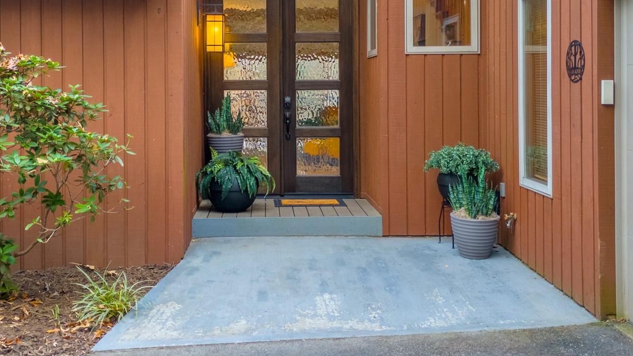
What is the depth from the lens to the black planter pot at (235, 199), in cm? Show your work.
Edges: (209, 190), (256, 197)
Physical size parallel to the image plane: about 39.5 cm
Apparent size = sqrt((256 - 209)^2 + (197 - 190)^2) = 48 px
Focal length: about 620 px
Depth = focal length * physical size / apparent size = 620 * 39.5 / 48 = 510.2 cm
